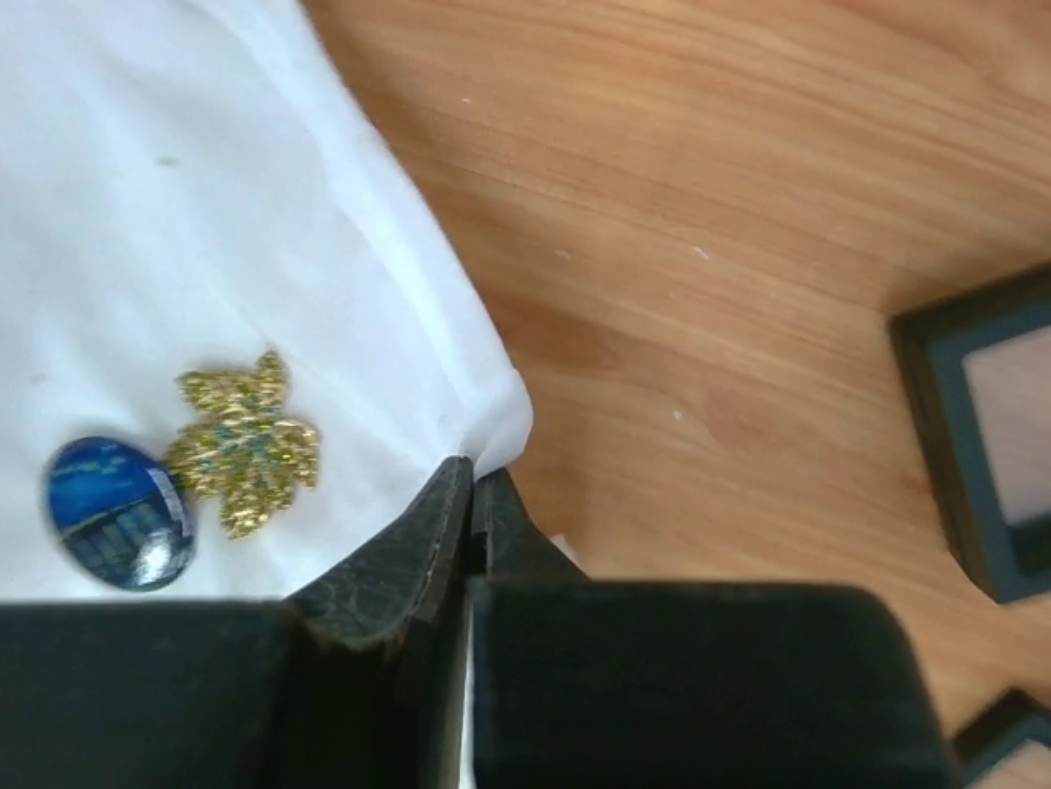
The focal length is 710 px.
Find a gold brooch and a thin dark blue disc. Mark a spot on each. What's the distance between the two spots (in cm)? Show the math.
Gold brooch: pixel (242, 456), depth ≈ 17.9 cm
Thin dark blue disc: pixel (117, 508), depth ≈ 18.1 cm
Offset across the image ≈ 3.6 cm
Depth offset = 18.1 − 17.9 = 0.2 cm
Straight-line distance = √(offset across the image² + depth offset²) = √(3.6² + 0.2²) = 3.6 cm
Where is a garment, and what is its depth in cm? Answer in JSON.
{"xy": [120, 212], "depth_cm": 16.9}
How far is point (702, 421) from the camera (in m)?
0.178
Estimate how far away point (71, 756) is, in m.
0.030
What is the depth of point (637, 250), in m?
0.167
